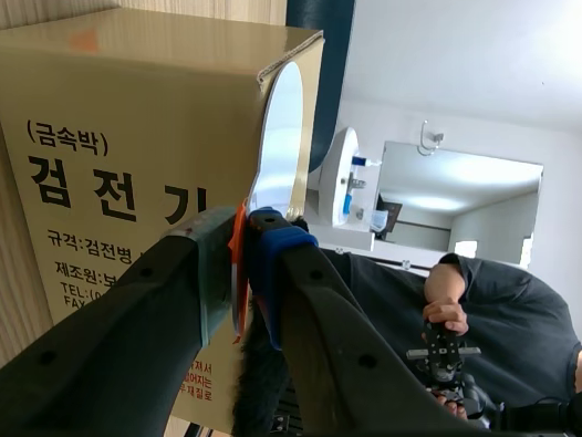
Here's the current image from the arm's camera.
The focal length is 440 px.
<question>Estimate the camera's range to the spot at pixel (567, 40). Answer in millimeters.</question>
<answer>1826</answer>
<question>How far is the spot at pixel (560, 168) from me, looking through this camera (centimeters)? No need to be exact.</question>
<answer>266</answer>
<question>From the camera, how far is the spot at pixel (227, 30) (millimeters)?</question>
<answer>183</answer>
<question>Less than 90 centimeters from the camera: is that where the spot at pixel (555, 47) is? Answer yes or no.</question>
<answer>no</answer>
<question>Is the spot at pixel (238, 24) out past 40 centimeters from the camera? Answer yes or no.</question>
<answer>no</answer>
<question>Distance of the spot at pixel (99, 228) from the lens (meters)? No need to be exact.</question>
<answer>0.17</answer>
